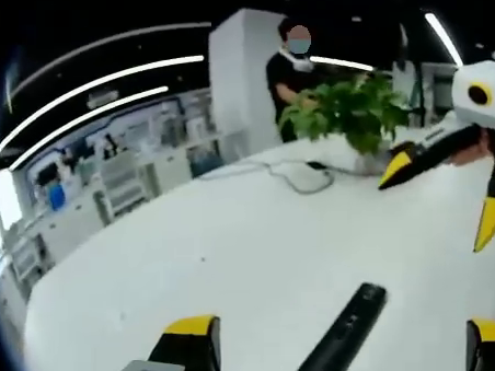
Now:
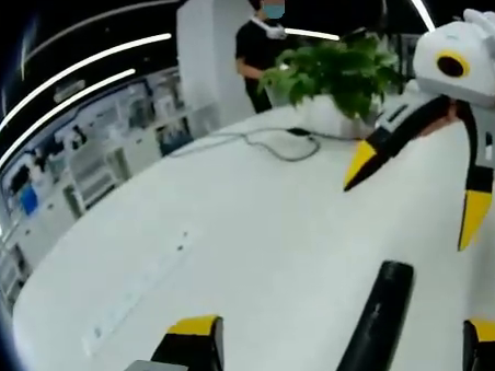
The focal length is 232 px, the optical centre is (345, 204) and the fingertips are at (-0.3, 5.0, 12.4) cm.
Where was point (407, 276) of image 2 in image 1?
[380, 297]
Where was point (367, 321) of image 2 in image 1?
[338, 328]
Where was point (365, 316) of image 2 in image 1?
[336, 325]
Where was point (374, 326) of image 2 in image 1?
[344, 333]
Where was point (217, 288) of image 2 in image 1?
[226, 295]
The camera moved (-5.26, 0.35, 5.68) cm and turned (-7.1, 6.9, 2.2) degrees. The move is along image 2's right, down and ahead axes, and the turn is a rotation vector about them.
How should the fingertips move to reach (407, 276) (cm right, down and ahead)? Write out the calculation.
In image 1: (380, 297)
Lens distortion: small
Corrected for the turn = (380, 297) rotated by (7.1, -6.9, -2.2) degrees = (354, 263)
Disparity in x = 354 − 407 = -53 px
Pixels from centre = 354 − 345 = 9 px
Depth = (focal length × move right − pixels from centre × move ahead) / disparity = (232 × (-5.26) − 9 × 5.68) / (-53) = (-1220.32 − 51.12) / (-53) = -1271.44 / (-53) = 24.0 cm
Right of the camera ≈ 6.8 cm
Down from the camera ≈ 7.9 cm
Offset = (right, down, depth) − fingertips = (6.8, 7.9, 24.0) − (-0.3, 5.0, 12.4) = (7.1, 2.9, 11.6) cm
Would closing now pinch that exact spot? no
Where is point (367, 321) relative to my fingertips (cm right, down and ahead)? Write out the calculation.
In image 1: (338, 328)
Lens distortion: significant, but it mostly cancels in the depth
Corrected for the turn = (338, 328) rotated by (7.1, -6.9, -2.2) degrees = (315, 295)
Disparity in x = 315 − 367 = -52 px
Pixels from centre = 315 − 345 = -30 px
Depth = (focal length × move right − pixels from centre × move ahead) / disparity = (232 × (-5.26) − (-30) × 5.68) / (-52) = (-1220.32 − (-170.4)) / (-52) = -1049.92 / (-52) = 20.2 cm
Right of the camera ≈ 2.1 cm
Down from the camera ≈ 11.2 cm
Offset = (right, down, depth) − fingertips = (2.1, 11.2, 20.2) − (-0.3, 5.0, 12.4) = (2.4, 6.2, 7.8) cm
Would closing now pinch that exact spot? no
